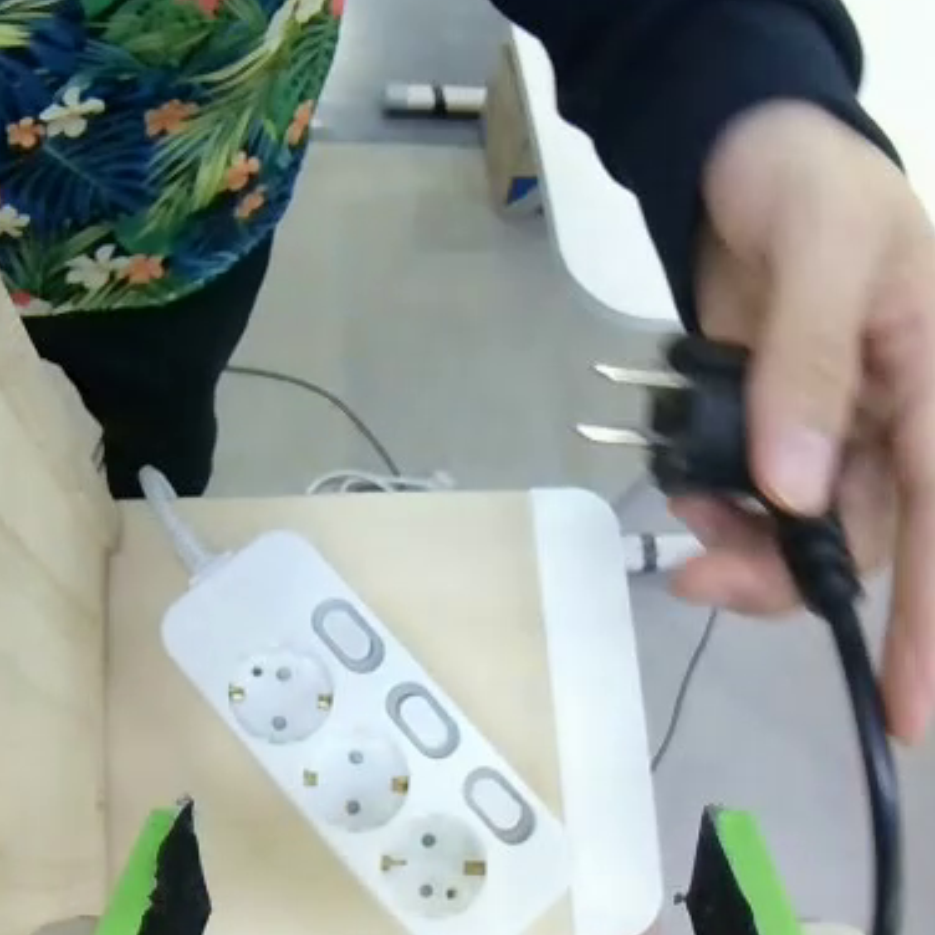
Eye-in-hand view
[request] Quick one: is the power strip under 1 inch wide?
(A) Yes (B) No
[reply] B
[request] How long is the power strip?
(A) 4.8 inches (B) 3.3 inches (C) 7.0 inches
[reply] C
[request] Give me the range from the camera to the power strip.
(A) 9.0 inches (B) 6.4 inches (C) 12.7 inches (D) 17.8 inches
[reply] C
